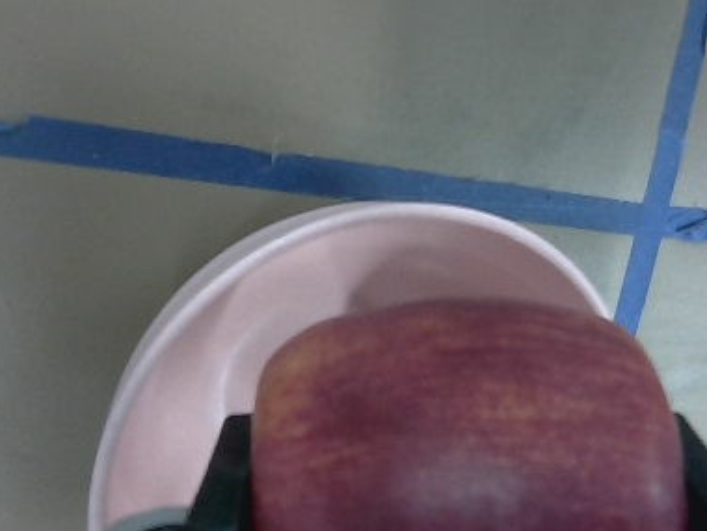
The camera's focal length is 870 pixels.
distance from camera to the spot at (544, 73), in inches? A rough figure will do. About 9 inches from the camera.
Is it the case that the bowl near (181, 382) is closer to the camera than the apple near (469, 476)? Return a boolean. false
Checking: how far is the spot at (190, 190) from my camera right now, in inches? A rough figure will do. Roughly 8 inches.
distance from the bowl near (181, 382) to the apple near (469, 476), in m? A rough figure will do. About 0.12 metres apart.
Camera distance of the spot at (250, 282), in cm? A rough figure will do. Roughly 22 centimetres from the viewpoint.
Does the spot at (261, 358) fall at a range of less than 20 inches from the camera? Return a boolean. true
